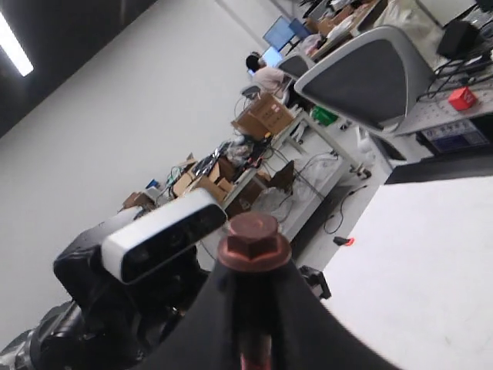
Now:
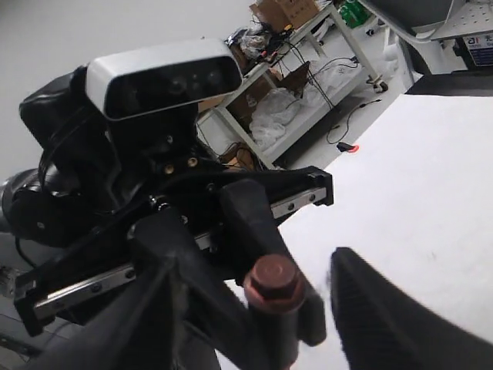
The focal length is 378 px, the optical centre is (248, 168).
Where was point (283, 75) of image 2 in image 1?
[271, 175]
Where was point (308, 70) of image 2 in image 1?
[293, 168]
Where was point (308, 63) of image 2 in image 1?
[292, 162]
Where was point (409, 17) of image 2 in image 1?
[373, 114]
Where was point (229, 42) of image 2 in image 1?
[216, 154]
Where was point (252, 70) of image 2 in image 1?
[241, 176]
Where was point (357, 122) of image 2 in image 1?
[349, 210]
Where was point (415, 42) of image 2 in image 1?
[384, 136]
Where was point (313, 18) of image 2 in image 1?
[289, 124]
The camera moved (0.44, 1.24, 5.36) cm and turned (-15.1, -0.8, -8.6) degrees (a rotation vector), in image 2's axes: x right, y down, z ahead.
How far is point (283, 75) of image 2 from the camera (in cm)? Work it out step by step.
Same point in image 1: (271, 175)
Lens distortion: small
Corrected for the turn = (271, 175) rotated by (15.1, 0.8, 8.6) degrees = (283, 78)
Parallax in y = 78 - 75 = 3 px, too small to triangulate
Depth by eye ≈ 287.3 cm
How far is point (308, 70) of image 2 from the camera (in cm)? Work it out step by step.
Same point in image 1: (293, 168)
Lens distortion: small
Corrected for the turn = (293, 168) rotated by (15.1, 0.8, 8.6) degrees = (307, 74)
Parallax in y = 74 - 70 = 4 px, too small to triangulate
Depth by eye ≈ 266.1 cm
